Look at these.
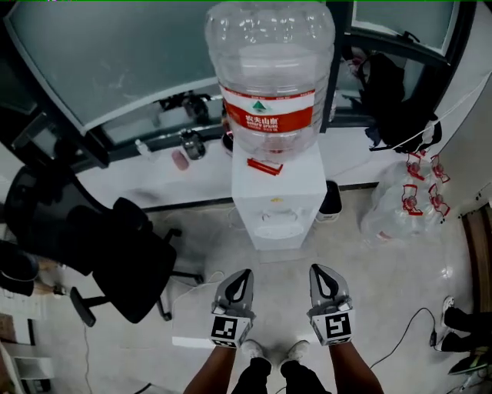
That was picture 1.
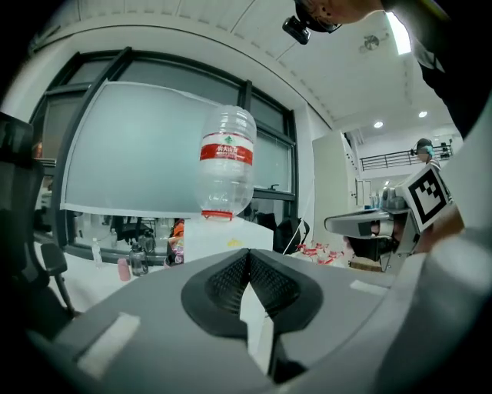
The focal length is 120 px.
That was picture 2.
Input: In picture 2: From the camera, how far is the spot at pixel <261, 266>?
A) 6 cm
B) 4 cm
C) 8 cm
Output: C)
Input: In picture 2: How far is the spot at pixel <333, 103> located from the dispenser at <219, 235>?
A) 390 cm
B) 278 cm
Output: B)
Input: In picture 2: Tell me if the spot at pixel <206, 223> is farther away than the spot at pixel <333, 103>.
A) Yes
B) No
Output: B)
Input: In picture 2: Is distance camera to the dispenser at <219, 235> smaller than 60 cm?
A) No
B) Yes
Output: B)
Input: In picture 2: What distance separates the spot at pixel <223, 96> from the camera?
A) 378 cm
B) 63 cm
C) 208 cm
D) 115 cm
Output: D)
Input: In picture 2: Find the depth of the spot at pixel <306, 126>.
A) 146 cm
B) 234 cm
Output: A)
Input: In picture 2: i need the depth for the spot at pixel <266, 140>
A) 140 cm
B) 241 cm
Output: A)
